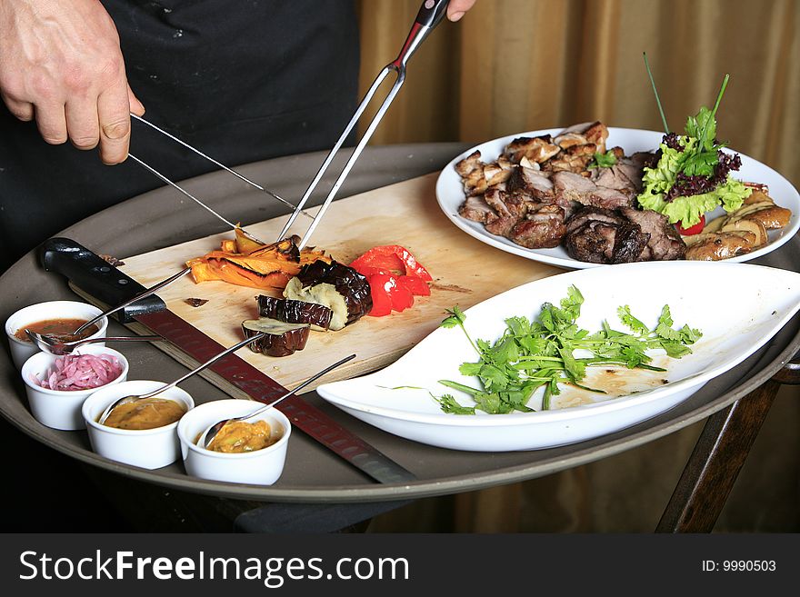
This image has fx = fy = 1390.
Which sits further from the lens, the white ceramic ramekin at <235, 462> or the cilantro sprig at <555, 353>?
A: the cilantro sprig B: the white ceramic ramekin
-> A
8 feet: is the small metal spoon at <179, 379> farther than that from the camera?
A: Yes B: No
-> B
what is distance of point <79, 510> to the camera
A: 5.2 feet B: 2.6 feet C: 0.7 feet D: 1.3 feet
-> A
